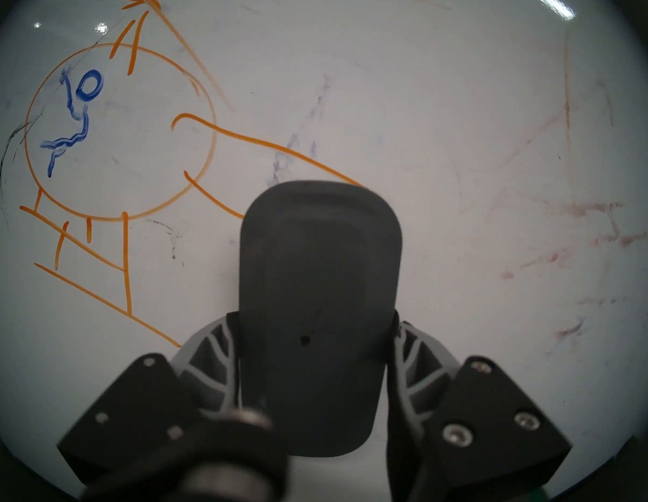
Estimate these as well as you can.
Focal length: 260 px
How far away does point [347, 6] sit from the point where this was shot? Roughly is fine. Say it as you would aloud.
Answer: Ninety-two millimetres.
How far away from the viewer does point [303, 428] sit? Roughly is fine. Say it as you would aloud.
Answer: One hundred seven millimetres.
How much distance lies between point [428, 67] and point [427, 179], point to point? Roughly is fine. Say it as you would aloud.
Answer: Forty-six millimetres.
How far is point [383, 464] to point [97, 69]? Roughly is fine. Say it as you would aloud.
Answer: Two hundred sixty-six millimetres.
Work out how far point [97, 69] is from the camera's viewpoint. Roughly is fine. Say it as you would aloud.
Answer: Ninety-eight millimetres.
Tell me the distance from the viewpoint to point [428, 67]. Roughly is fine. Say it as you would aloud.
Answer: Ninety-seven millimetres.
